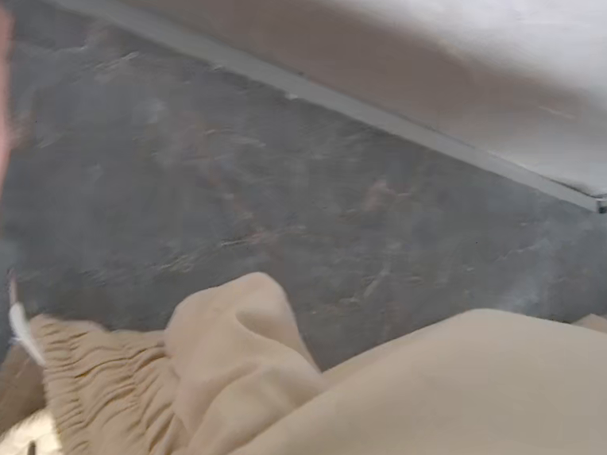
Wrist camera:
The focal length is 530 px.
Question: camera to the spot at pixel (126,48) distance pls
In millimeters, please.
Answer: 290 mm.

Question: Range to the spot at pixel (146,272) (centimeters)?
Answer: 28.2 cm.

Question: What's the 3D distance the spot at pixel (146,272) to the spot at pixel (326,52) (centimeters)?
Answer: 19.4 cm.

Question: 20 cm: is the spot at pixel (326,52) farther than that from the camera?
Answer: Yep.

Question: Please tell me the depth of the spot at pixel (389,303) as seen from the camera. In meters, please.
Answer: 0.427 m.

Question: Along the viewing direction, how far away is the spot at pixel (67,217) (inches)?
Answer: 10.0 in.

